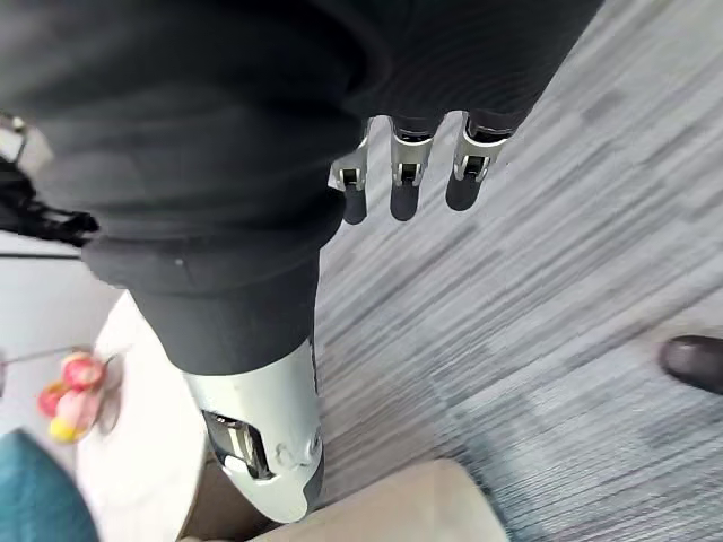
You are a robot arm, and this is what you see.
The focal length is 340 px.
The estimated depth of pixel (670,256) from the camera is 19.5 inches.
Pixel (145,523) sits 21.7 inches from the camera.
From the camera's viewpoint, the farther of pixel (381,404) and pixel (162,489) is pixel (381,404).
The real-world distance between pixel (162,489) and pixel (582,29) is approximately 27.7 inches.
The picture puts pixel (582,29) at a depth of 2.4 inches.
Straight-line distance, pixel (583,385) to pixel (381,404): 14.3 inches.
